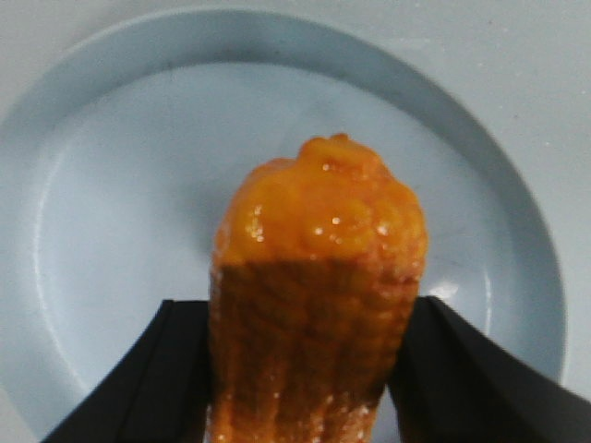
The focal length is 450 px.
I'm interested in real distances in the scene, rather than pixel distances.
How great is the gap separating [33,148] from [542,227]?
15.8cm

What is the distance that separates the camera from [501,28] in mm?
119

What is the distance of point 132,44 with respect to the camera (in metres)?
0.130

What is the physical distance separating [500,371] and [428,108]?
0.232 feet

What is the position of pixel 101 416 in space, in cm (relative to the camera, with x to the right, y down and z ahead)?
(-3.1, 3.4, 7.5)

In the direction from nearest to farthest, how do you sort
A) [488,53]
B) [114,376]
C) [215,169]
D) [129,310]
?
[114,376] → [488,53] → [215,169] → [129,310]

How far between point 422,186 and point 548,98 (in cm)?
3.9

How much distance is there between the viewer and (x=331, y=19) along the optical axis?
125 millimetres

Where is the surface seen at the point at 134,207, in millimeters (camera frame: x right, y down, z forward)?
(-53, -1, 153)

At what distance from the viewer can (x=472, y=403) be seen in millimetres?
82

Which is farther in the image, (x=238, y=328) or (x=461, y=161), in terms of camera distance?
(x=461, y=161)

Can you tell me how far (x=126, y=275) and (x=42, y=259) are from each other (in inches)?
1.22

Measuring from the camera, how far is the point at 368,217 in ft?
0.268

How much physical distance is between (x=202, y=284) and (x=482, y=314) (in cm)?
9.1

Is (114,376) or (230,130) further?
(230,130)

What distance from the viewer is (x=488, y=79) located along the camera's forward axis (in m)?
0.123

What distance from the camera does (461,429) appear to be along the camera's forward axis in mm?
78

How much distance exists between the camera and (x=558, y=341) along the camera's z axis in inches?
5.25

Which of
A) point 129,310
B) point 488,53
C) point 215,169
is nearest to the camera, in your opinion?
point 488,53

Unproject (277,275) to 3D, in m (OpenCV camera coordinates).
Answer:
(-0.003, 0.012, 0.083)

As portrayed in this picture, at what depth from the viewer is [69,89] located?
141 millimetres

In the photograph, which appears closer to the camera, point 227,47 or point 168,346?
point 168,346

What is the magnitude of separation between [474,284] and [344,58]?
3.05 inches
